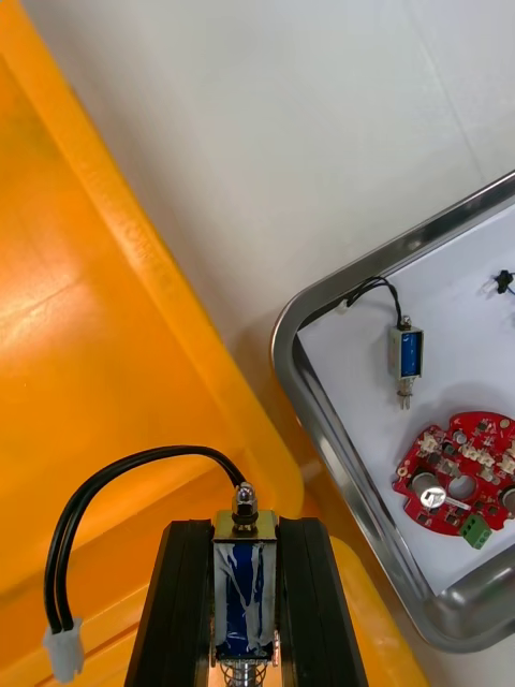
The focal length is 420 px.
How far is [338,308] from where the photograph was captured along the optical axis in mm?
252

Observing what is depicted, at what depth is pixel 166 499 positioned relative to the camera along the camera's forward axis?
0.25 metres

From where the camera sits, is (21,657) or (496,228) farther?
(496,228)

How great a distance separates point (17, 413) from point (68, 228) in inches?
4.33

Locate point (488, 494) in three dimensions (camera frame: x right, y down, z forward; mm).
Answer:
(158, 105, 272)

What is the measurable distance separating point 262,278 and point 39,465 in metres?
0.17

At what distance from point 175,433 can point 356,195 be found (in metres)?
0.18

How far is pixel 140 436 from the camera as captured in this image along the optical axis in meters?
0.25

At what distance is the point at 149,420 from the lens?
251mm

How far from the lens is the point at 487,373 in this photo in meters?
0.27

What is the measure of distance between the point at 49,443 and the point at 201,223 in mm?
155

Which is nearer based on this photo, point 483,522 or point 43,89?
point 43,89

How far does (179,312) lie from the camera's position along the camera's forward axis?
0.589 ft

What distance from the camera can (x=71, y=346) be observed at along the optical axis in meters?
0.24

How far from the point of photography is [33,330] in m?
0.24

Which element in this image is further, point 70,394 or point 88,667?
point 70,394

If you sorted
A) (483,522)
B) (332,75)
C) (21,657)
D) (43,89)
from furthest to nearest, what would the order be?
1. (483,522)
2. (332,75)
3. (21,657)
4. (43,89)

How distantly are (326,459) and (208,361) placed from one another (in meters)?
0.10

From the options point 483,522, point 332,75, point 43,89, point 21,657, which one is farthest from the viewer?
point 483,522

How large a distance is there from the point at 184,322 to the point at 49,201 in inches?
4.58

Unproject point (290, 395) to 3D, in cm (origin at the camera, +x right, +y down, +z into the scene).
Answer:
(2.3, 3.4, 23.1)

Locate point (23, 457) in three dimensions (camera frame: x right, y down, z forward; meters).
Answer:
(-0.131, 0.073, 0.244)

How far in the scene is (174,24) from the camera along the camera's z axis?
22.7cm
